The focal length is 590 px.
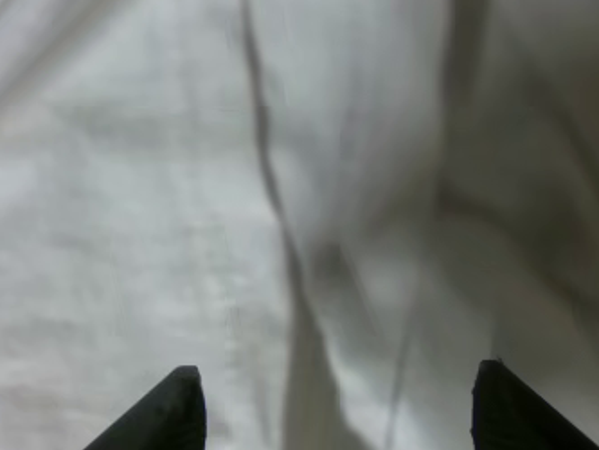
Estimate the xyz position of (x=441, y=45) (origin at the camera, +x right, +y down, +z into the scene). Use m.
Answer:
(0.027, -0.034, 0.107)

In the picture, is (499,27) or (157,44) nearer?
(499,27)

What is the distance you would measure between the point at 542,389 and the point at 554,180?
41mm

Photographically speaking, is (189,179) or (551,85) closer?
(551,85)

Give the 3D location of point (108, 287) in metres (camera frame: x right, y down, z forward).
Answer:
(-0.044, 0.014, 0.139)

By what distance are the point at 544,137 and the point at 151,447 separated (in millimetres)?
83

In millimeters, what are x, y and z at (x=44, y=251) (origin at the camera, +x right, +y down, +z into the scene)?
(-60, 6, 143)

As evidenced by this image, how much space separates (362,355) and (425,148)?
0.04 metres

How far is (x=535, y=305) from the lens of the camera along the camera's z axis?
0.11 meters

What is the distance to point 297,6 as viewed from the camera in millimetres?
114

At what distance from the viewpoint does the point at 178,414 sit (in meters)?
0.08

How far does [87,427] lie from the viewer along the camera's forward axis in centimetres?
14.7

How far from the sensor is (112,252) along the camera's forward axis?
0.449 feet

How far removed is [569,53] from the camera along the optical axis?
3.97 inches

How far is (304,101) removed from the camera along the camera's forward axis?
117 mm

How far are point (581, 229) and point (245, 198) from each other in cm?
6.7

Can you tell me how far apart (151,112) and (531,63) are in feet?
0.26

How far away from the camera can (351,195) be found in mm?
118

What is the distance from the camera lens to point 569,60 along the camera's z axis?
0.10 meters
